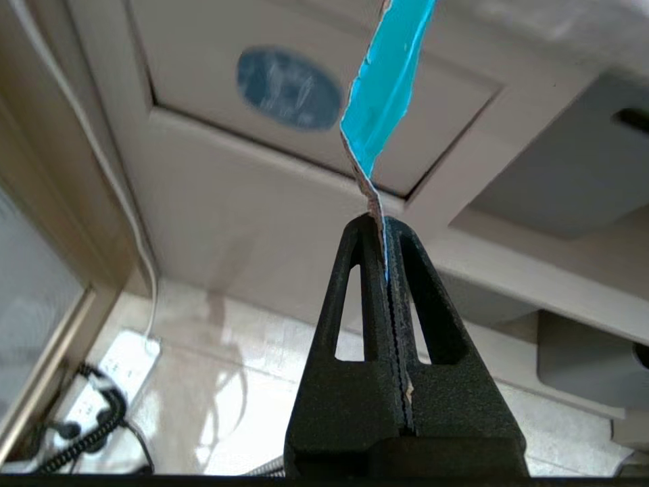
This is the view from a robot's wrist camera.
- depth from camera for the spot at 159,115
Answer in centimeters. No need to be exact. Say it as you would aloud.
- Forty-seven centimetres.
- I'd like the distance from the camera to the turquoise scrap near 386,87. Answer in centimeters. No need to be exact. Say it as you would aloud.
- Eleven centimetres.
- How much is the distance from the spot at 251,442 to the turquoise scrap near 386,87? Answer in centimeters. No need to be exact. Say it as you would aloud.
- Ninety centimetres.
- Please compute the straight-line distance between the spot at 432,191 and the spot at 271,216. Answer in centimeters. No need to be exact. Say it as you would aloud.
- Twenty-three centimetres.
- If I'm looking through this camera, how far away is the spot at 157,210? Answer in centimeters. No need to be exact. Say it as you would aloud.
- Sixty-seven centimetres.
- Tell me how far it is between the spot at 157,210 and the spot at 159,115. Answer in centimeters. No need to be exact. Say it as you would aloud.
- Twenty-three centimetres.
